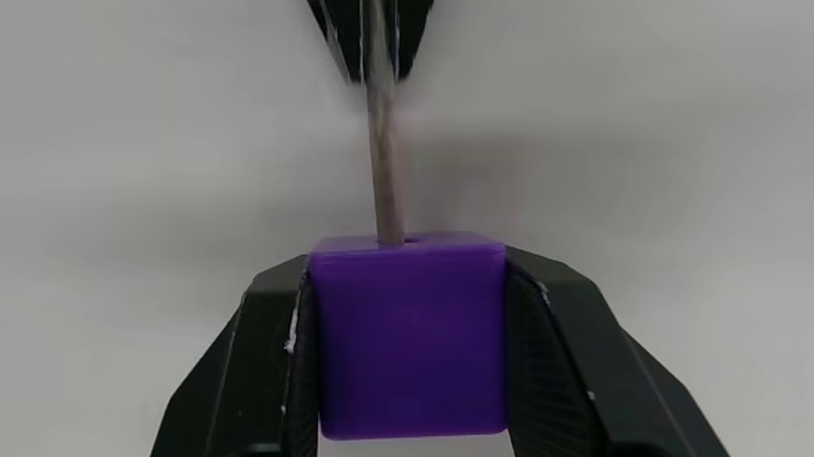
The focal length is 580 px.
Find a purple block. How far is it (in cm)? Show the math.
Position in the image: (412, 312)
Endpoints: (406, 242), (415, 436)
Size in pixels = √((415 − 406)² + (436 − 242)²) = 194 px
True size ≈ 2.8 cm
Depth = focal length × true size ÷ size in pixels = 580 × 2.8 ÷ 194 = 8.4 cm
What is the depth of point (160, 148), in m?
0.107
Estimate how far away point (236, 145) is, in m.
0.106
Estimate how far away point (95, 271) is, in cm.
10.6
